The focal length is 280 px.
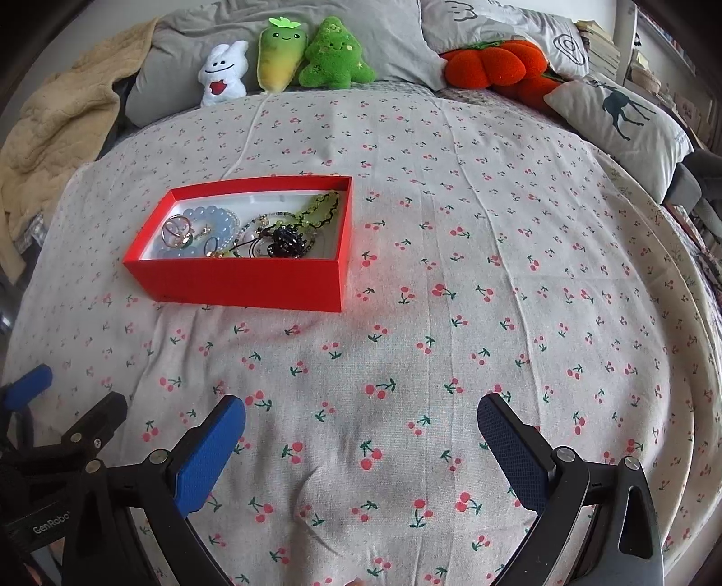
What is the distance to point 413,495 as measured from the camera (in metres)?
0.128

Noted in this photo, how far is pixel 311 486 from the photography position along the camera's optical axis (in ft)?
0.434

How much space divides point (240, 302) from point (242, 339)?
1.15 inches

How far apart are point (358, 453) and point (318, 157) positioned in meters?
0.311

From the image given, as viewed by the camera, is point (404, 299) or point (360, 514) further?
point (404, 299)

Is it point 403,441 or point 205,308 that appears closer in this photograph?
point 403,441

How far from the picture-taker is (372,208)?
0.250m

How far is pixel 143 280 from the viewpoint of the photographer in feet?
0.561

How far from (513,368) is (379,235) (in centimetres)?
15.4

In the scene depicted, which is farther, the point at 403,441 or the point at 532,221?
the point at 532,221

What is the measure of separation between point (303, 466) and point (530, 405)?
151 mm

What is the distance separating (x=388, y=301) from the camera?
7.90 inches

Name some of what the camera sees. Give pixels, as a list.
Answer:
- deer-print pillow (627,122)
- orange pumpkin cushion (492,63)

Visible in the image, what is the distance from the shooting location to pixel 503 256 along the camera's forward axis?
22.4 cm

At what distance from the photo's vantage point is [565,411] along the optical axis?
6.02 inches

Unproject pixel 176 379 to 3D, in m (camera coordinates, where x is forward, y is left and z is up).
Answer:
(0.167, 0.137, -0.045)

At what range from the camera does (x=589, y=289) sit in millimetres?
208

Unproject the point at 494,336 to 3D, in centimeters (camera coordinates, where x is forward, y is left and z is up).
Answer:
(18.3, -9.4, -1.4)
